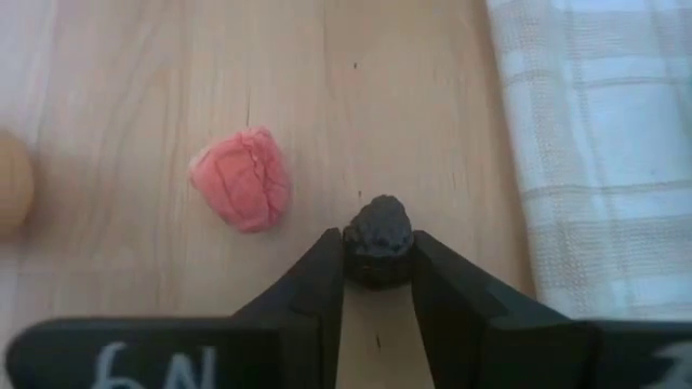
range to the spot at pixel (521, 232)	4.7in
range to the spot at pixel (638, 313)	4.4in
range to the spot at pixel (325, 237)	3.9in
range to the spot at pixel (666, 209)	4.7in
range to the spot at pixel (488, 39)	5.1in
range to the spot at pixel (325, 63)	5.1in
